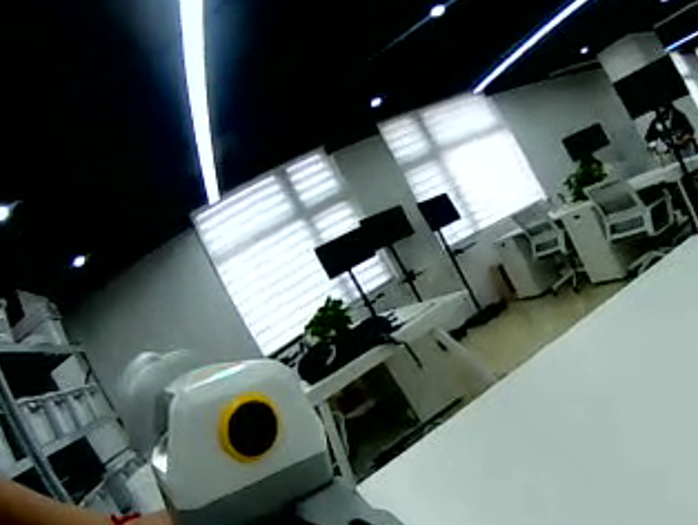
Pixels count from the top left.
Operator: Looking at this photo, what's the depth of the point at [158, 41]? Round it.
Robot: Looks like 2.6 meters.
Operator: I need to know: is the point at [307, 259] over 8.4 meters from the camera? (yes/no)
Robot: No
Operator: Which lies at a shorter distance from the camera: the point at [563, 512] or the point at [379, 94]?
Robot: The point at [563, 512], by the look of it.
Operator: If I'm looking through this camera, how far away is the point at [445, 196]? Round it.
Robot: It's roughly 5.1 meters from the lens.
